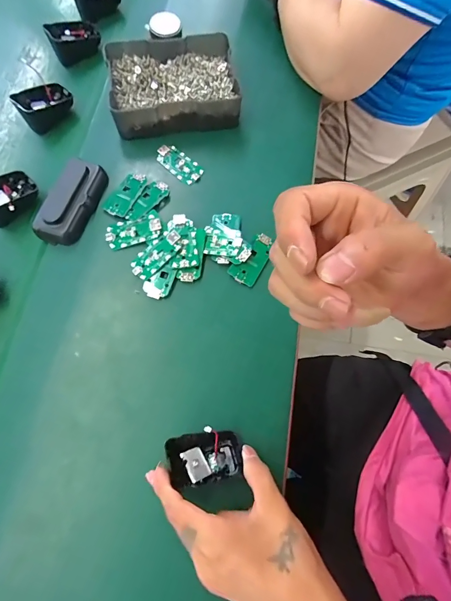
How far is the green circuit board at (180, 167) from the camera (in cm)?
43.1
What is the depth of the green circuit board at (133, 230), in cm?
39.2
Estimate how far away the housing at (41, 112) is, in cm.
45.1
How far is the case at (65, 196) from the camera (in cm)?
39.7
